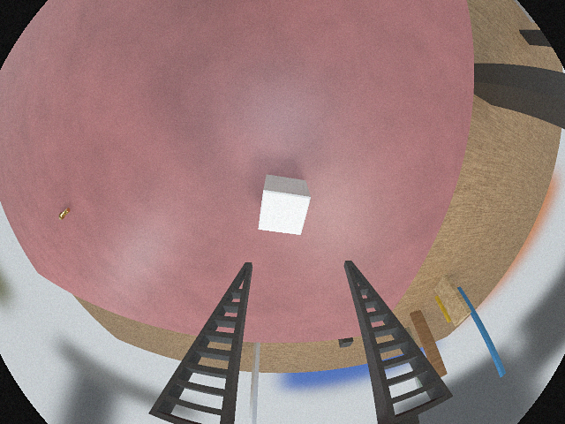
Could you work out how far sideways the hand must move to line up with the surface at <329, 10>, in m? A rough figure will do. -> About 0.03 m right, I think.
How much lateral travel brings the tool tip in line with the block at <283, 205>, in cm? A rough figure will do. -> Looks like 1 cm left.
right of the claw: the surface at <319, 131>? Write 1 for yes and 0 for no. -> 1
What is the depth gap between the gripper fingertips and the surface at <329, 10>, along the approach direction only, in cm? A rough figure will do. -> Looks like 7 cm.
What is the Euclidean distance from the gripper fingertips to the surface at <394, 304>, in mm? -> Close to 288 mm.
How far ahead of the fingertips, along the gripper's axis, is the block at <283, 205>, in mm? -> 33 mm forward.
